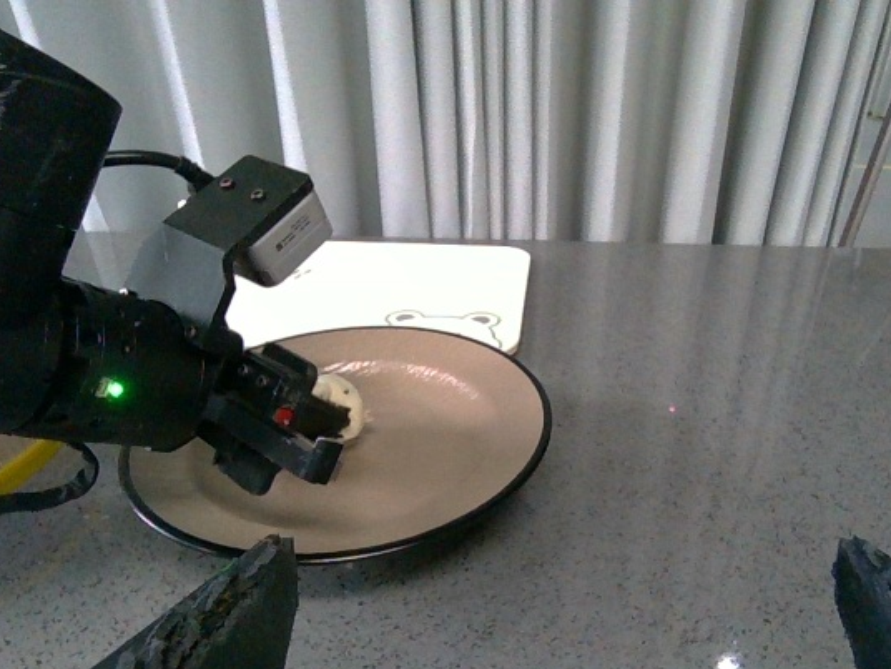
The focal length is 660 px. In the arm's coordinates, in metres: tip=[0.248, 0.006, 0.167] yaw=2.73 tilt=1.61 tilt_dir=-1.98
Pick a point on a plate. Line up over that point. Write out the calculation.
Plate: at (457, 420)
Spot straight below the gripper: below the picture
Error right in the picture: about -0.037 m
Error up in the picture: about 0.269 m
Picture right, in the arm's axes = (cos(yaw), sin(yaw)) = (cos(2.73), sin(2.73)) = (-0.916, 0.400)
Picture up, in the arm's axes = (-sin(yaw), cos(yaw)) = (-0.400, -0.916)
Move = error right * picture right + error up * picture up = -0.037 * (-0.916, 0.400) + 0.269 * (-0.400, -0.916) = (-0.074, -0.261) m
Target = tip + move = (0.248, 0.006) + (-0.074, -0.261) = (0.174, -0.255) m
Distance to move = sqrt((-0.074)^2 + (-0.261)^2) = 0.271 m
Lined up before the move (within 0.02 m)? 0.271 >= 0.02, so no
